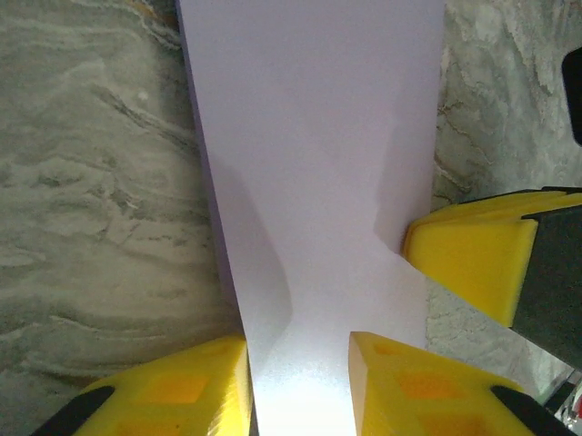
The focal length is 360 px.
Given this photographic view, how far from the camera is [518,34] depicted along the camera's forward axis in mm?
170

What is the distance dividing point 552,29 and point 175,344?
242 millimetres

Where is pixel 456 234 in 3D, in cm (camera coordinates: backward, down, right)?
(-12.1, 0.6, 5.5)

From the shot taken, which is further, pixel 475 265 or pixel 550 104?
pixel 550 104

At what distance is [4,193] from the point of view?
61 millimetres

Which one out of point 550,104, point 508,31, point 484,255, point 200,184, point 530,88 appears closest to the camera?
point 200,184

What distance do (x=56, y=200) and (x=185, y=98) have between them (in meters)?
0.033

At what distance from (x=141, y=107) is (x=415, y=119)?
0.313 feet

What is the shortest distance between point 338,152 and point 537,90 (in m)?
0.161

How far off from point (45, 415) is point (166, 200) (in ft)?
0.163

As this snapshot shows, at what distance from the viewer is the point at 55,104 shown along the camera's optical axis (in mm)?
63

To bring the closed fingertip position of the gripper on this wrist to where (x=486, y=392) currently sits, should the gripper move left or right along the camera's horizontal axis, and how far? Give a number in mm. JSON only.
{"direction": "right", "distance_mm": 32}

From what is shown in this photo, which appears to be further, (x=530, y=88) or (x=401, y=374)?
(x=530, y=88)

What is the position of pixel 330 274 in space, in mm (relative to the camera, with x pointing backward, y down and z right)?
(-116, 18, 11)

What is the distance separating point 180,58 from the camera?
7.5 centimetres

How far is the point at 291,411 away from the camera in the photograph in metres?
0.117

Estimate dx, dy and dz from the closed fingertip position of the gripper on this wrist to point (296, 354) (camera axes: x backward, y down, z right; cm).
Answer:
(-2.0, 0.8, -0.1)

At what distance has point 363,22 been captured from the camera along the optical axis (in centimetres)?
10.5

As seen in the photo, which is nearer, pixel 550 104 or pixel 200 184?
pixel 200 184

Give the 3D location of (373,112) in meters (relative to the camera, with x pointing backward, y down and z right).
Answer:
(-0.114, -0.034, 0.025)

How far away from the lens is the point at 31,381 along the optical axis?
68 millimetres

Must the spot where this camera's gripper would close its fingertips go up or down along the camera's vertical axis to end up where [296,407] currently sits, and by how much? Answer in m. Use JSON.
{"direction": "down", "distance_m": 0.028}

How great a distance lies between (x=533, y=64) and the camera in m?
0.187

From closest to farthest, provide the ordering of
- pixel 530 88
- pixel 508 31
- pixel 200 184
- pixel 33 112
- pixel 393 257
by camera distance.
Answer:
pixel 33 112
pixel 200 184
pixel 393 257
pixel 508 31
pixel 530 88

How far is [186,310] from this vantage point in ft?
0.284

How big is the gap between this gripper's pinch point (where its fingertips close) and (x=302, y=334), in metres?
0.020

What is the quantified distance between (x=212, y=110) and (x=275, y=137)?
18 millimetres
